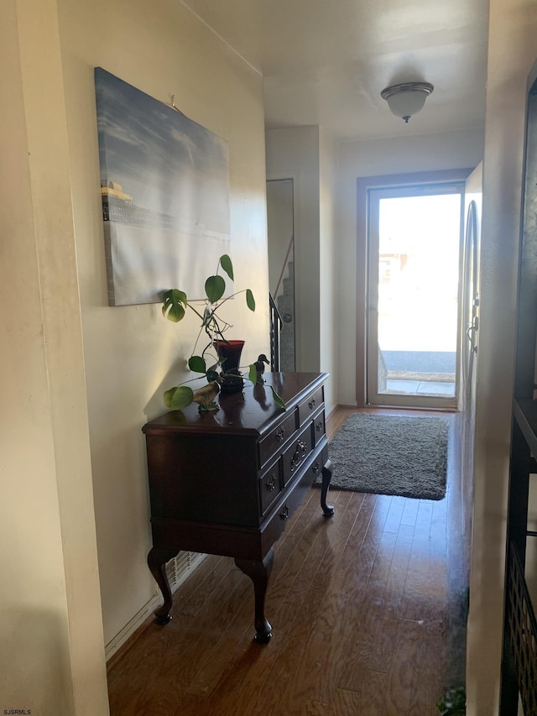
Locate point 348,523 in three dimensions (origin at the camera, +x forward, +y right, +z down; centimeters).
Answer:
(291, 42, 87)

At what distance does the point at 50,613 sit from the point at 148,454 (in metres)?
0.79

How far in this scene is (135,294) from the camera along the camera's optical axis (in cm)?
196

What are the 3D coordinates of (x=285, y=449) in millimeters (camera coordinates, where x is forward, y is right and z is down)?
(2197, 68, 364)

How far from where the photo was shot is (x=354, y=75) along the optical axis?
3246 millimetres

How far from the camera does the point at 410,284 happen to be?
5.12 metres

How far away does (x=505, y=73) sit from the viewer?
1.21 m

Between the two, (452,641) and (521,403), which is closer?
(521,403)

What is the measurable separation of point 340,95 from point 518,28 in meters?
2.64

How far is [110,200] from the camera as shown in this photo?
6.00 feet

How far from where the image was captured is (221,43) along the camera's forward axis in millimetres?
2656

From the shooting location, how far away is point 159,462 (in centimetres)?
204

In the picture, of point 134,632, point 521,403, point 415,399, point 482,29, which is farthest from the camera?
point 415,399

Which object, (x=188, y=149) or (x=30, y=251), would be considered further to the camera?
(x=188, y=149)

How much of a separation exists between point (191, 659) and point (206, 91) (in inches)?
91.9

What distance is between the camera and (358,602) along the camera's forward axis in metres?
2.22

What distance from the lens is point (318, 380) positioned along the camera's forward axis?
103 inches

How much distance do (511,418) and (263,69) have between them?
8.42ft

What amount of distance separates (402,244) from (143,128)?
3.54 m

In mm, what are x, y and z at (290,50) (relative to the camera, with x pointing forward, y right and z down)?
(2850, 115, -1585)

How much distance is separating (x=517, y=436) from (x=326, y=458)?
181 centimetres

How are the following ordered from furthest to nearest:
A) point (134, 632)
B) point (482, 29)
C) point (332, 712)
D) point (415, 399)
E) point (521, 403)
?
point (415, 399), point (482, 29), point (134, 632), point (332, 712), point (521, 403)
